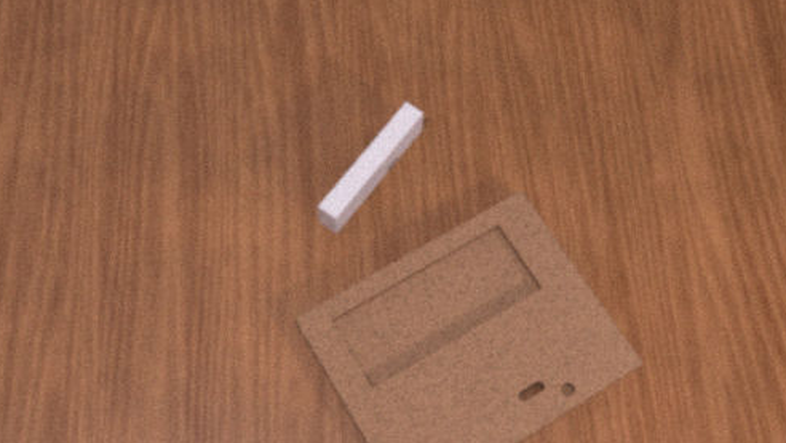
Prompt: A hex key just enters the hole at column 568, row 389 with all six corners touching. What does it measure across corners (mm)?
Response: roughly 7 millimetres

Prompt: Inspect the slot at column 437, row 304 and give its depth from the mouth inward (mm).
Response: roughly 5 millimetres

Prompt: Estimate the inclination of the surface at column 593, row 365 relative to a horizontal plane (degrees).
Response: roughly 0°

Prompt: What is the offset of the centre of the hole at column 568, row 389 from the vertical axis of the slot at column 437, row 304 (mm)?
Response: roughly 77 millimetres

